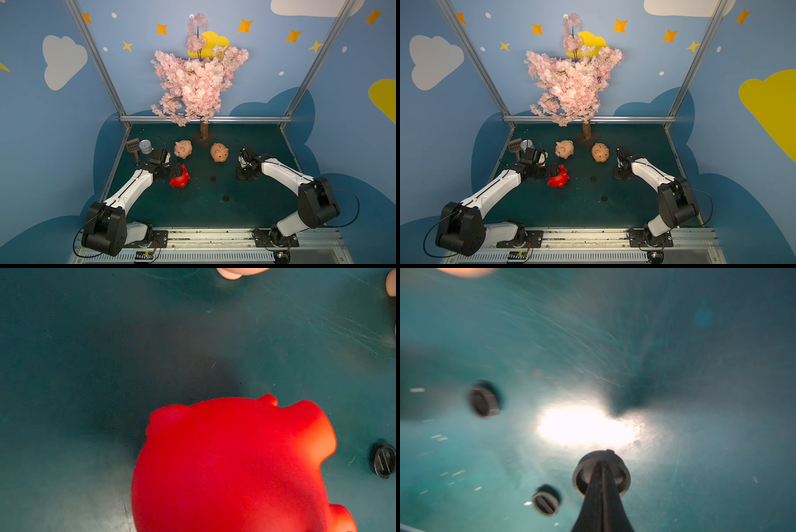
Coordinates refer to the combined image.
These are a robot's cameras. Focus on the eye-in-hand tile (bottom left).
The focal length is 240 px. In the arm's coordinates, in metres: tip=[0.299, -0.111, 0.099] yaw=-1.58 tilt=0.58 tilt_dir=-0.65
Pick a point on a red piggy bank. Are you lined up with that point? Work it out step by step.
Red piggy bank: pixel (233, 488)
Spot straight below the gripper: (220, 528)
Gap right in the picture ≈ 0.004 m
Gap up in the picture ≈ 0.017 m
Picture right, in the arm's axes = (cos(yaw), sin(yaw)) = (cos(-1.58), sin(-1.58)) = (-0.009, -1.000)
Picture up, in the arm's axes = (-sin(yaw), cos(yaw)) = (1.000, -0.009)
Move = gap right * picture right + gap up * picture up = 0.004 * (-0.009, -1.000) + 0.017 * (1.000, -0.009) = (0.017, -0.004) m
Goal = tip + move = (0.299, -0.111) + (0.017, -0.004) = (0.316, -0.115) m
Distance to move = sqrt(0.017^2 + (-0.004)^2) = 0.017 m
Lined up (within 0.02 m)? 0.017 < 0.02, so yes
